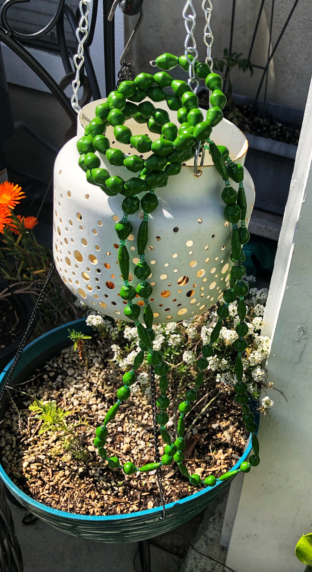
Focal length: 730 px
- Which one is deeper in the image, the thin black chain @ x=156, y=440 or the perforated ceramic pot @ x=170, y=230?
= thin black chain
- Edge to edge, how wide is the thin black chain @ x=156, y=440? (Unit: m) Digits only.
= 0.004
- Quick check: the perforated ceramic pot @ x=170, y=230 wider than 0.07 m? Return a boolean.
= True
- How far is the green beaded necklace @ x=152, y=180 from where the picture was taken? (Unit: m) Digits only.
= 0.629
